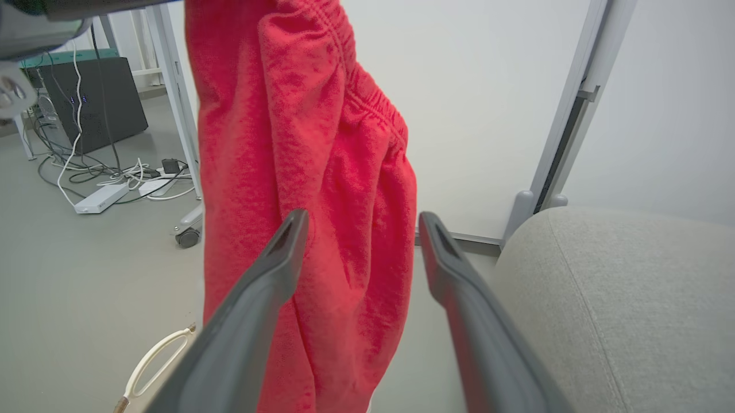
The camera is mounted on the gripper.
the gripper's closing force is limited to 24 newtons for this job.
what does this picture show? a red piece of fabric hangs in front of an open gripper, with a grey padded piece of furniture on the right and a dark box with tangled cables in the back left.
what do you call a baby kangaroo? a joey
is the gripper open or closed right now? the gripper is open.
Please verify whether the lens is less than 30 cm from the clothing located at (298, 143). Yes
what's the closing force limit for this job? the closing force limit is 24 newtons.
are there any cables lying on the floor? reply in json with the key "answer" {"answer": "yes"}
Is the surface at (104, 90) farther from the camera than the surface at (593, 380), or is it the other way around? The surface at (104, 90)
